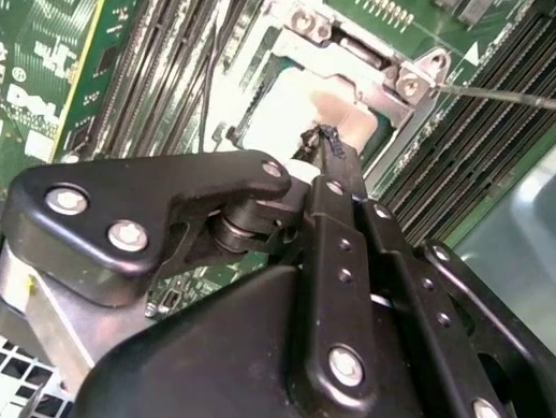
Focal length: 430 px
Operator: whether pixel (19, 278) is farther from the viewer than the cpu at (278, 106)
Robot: no
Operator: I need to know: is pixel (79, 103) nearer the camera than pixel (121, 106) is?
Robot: yes
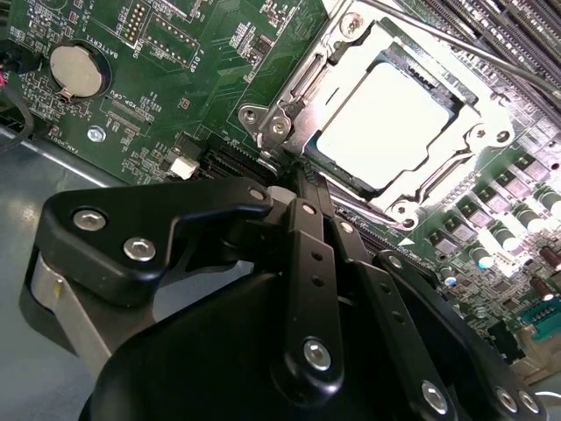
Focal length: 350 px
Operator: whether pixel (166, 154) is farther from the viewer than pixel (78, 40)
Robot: yes
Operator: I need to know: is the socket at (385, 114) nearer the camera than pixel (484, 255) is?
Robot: yes
